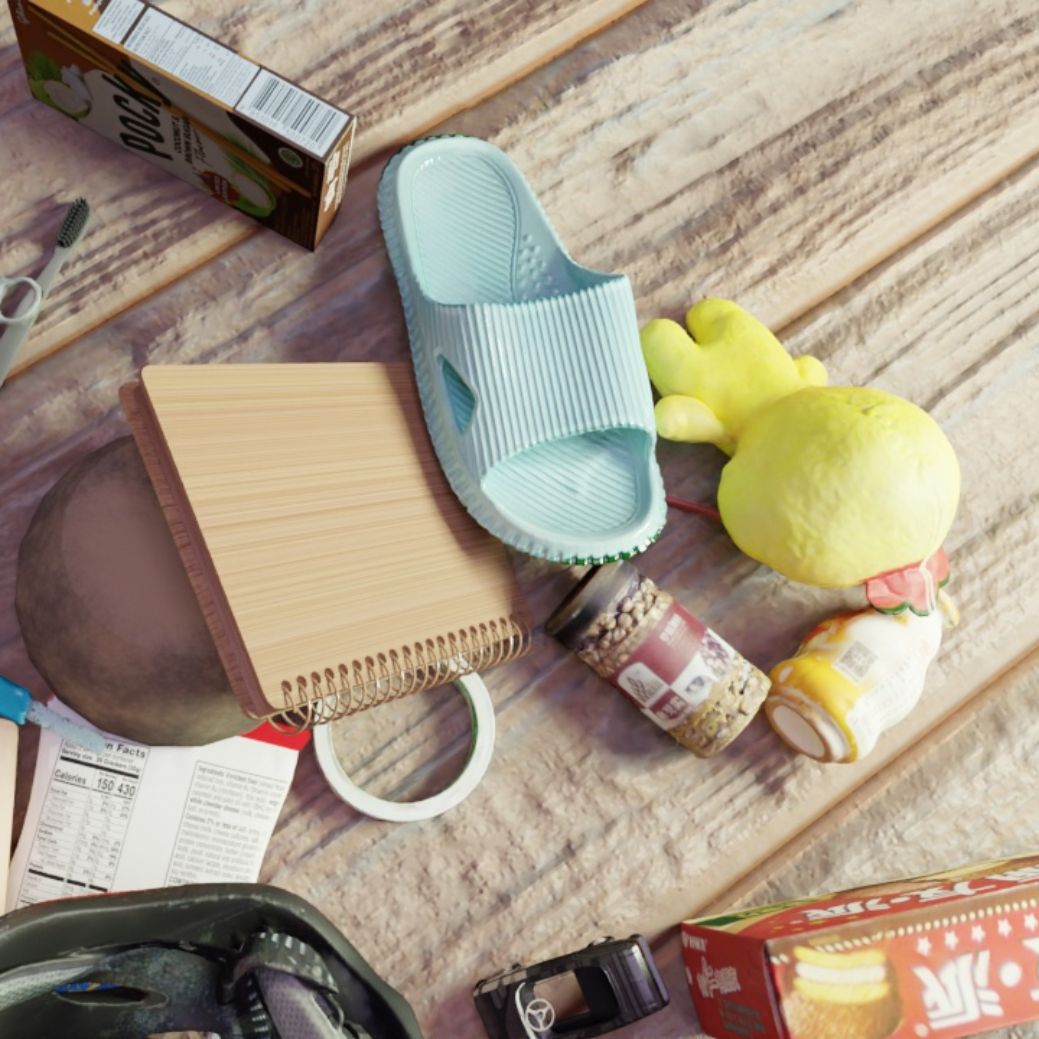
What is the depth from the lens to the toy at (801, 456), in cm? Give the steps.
Opposite edges: (641, 349), (953, 525)
True span across the line of sight ~ 18.9 cm
Span in pixels = sqrt((953 - 641)**2 + (525 - 349)**2) = 358 px
Focal length ~ 1320 px
Distance = focal length * true span / span in pixels = 1320 * 18.9 / 358 = 69.7 cm
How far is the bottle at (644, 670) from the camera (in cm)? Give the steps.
Opposite edges: (576, 585), (745, 728)
True span across the line of sight ~ 11.5 cm
Span in pixels = sqrt((745 - 576)**2 + (728 - 585)**2) = 221 px
Distance = focal length * true span / span in pixels = 1320 * 11.5 / 221 = 68.7 cm
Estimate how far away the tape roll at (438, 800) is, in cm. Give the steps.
Opposite edges: (326, 784), (496, 725)
True span across the line of sight ~ 9.3 cm
Span in pixels = sqrt((496 - 326)**2 + (784 - 725)**2) = 180 px
Distance = focal length * true span / span in pixels = 1320 * 9.3 / 180 = 68.2 cm
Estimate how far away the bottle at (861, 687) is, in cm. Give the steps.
Opposite edges: (788, 746), (943, 592)
True span across the line of sight ~ 11.4 cm
Span in pixels = sqrt((943 - 788)**2 + (746 - 592)**2) = 218 px
Distance = focal length * true span / span in pixels = 1320 * 11.4 / 218 = 69.0 cm
